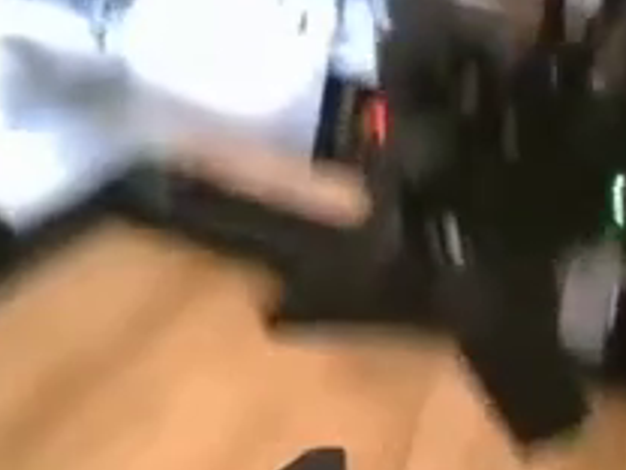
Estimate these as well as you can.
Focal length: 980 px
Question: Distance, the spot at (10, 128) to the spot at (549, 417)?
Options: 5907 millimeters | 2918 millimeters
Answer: 2918 millimeters

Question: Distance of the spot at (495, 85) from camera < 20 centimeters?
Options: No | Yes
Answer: No

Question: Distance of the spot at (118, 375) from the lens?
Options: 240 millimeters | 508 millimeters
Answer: 508 millimeters

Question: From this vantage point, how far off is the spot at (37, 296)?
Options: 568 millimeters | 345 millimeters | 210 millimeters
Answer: 568 millimeters

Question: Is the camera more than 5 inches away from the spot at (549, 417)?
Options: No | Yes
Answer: Yes

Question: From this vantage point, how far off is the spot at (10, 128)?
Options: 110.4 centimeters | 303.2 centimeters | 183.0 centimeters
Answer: 303.2 centimeters

